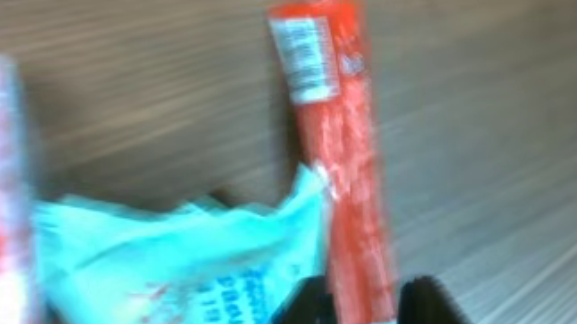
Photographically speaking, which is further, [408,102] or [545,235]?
[545,235]

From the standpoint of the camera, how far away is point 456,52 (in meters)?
0.254

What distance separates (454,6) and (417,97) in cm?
5.2

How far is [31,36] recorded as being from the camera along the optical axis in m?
0.177

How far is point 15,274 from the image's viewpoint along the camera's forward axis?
147 mm

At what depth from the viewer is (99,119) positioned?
0.603 feet

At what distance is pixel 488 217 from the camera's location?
25.4 centimetres

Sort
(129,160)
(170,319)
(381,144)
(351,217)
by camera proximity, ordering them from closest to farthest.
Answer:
(170,319) < (129,160) < (351,217) < (381,144)

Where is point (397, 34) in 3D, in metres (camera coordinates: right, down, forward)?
(0.046, -0.054, 0.239)

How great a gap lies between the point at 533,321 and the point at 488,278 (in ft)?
0.115

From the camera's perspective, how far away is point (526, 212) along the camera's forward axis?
0.871 feet

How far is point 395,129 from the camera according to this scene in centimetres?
23.5

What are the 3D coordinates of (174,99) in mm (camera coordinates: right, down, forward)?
(-36, -21, 195)

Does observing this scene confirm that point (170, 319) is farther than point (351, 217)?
No

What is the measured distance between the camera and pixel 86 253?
0.487 ft

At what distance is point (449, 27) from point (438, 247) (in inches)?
3.86

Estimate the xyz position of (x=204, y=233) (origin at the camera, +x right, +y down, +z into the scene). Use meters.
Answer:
(-0.021, 0.018, 0.158)

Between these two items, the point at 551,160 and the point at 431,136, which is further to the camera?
the point at 551,160

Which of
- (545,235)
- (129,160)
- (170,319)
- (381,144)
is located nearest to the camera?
(170,319)

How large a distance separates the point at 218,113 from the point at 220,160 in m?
0.016

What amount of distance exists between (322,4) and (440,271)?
0.118 metres

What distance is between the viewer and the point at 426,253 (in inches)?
9.31

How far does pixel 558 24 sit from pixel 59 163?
0.821 ft
